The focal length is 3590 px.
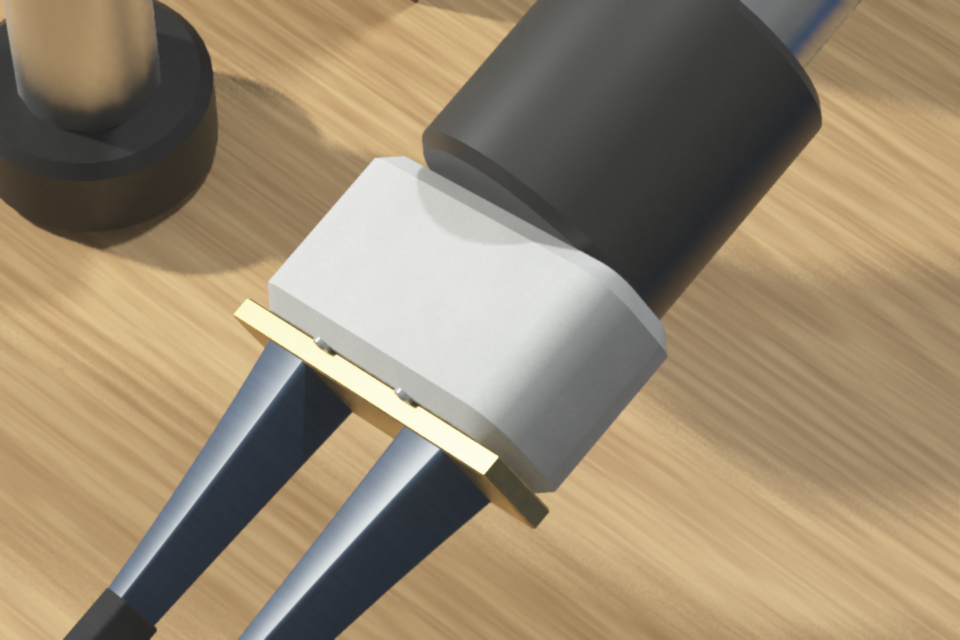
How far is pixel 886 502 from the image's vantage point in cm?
109.9

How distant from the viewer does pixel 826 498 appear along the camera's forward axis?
1.100 metres

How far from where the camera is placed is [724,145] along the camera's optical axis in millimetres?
818

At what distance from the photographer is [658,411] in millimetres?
1118

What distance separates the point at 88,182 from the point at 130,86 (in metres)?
0.033

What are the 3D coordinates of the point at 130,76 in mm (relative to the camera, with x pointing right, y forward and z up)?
(-110, 1124, 76)

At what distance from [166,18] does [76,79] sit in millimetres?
58

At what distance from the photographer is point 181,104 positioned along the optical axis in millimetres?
1143

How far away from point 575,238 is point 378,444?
0.312m

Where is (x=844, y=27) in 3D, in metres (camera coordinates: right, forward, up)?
(0.123, 1.207, 0.098)

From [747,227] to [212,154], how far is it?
0.175 metres

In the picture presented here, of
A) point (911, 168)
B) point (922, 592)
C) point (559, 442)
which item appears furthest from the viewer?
point (911, 168)

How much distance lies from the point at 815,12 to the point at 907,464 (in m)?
0.299

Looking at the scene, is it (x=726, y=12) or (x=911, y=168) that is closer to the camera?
(x=726, y=12)

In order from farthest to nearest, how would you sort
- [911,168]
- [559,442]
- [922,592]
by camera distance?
1. [911,168]
2. [922,592]
3. [559,442]

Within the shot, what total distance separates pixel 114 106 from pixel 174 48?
0.037 m

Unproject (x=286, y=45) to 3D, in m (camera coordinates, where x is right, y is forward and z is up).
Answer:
(-0.065, 1.202, 0.092)

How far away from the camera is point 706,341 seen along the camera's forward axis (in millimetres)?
1134

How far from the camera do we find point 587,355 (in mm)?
796

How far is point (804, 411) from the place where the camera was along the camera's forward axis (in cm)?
111.8

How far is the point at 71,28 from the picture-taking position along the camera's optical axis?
1095 mm

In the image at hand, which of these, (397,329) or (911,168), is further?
(911,168)

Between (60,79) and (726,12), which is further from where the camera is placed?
(60,79)
